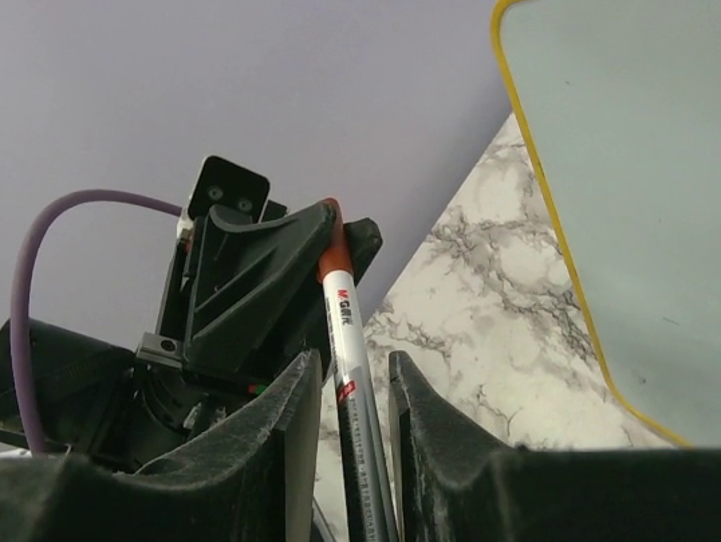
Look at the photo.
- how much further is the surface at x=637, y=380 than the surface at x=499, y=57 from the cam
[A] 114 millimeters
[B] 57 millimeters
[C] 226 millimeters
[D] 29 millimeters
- B
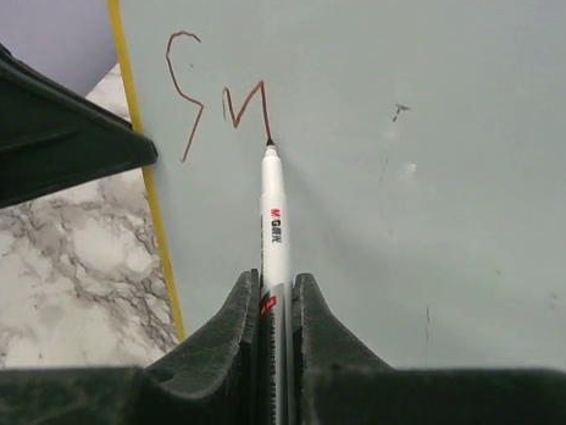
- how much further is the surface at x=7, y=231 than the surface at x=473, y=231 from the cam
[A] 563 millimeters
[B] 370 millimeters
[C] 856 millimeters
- B
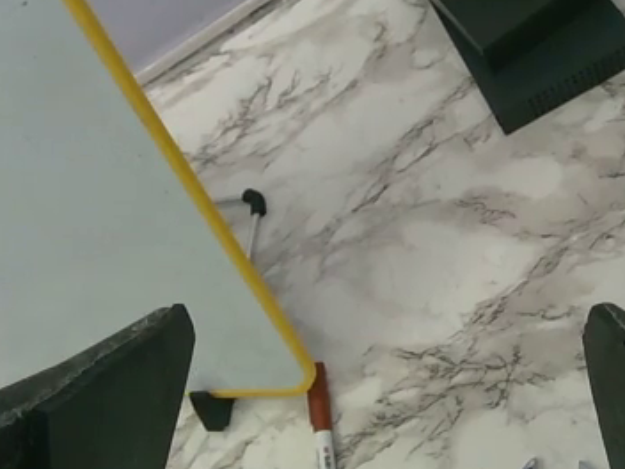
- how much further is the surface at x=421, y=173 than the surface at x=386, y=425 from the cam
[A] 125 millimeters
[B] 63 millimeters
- B
